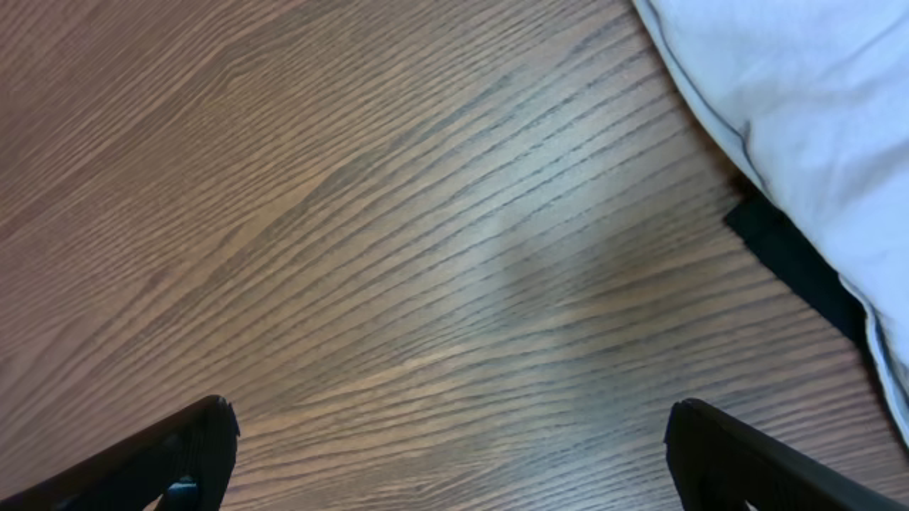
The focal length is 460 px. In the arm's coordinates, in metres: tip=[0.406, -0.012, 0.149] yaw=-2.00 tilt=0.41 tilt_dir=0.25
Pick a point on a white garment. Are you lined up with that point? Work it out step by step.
White garment: pixel (790, 68)
Going straight down, the gripper lands at: (529, 287)
Error right in the picture: about 0.097 m
Error up in the picture: about 0.094 m
Picture right, in the arm's axes = (cos(yaw), sin(yaw)) = (cos(-2.00), sin(-2.00)) = (-0.416, -0.909)
Picture up, in the arm's axes = (-sin(yaw), cos(yaw)) = (0.909, -0.416)
Move = error right * picture right + error up * picture up = 0.097 * (-0.416, -0.909) + 0.094 * (0.909, -0.416) = (0.045, -0.127) m
New position = tip + move = (0.406, -0.012) + (0.045, -0.127) = (0.451, -0.139) m
Length of the move = sqrt(0.045^2 + (-0.127)^2) = 0.135 m
Lined up (within 0.02 m)? 0.135 >= 0.02, so no
